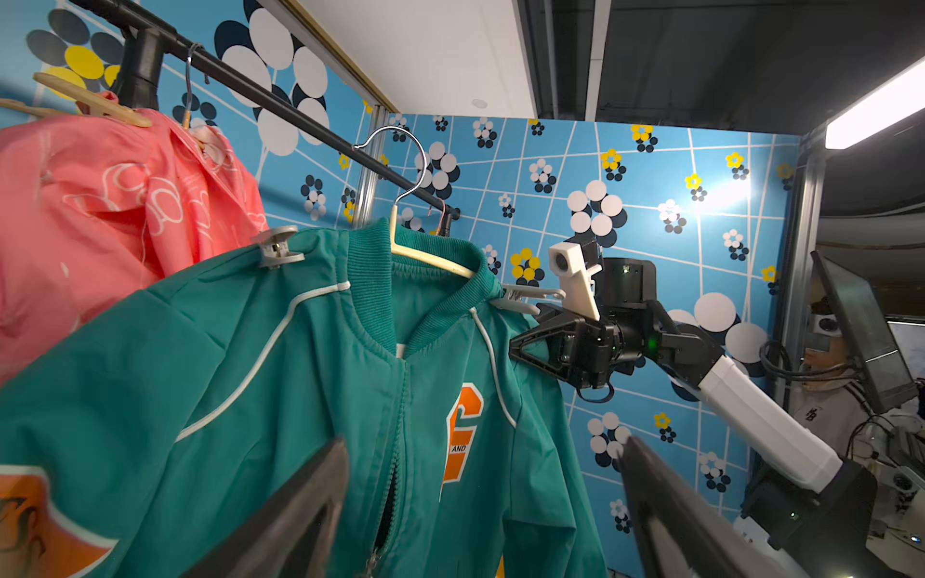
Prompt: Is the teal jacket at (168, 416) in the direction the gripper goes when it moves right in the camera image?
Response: No.

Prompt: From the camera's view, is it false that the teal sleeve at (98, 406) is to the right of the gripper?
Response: Yes.

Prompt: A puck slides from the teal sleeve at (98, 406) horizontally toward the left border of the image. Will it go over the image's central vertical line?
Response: No.

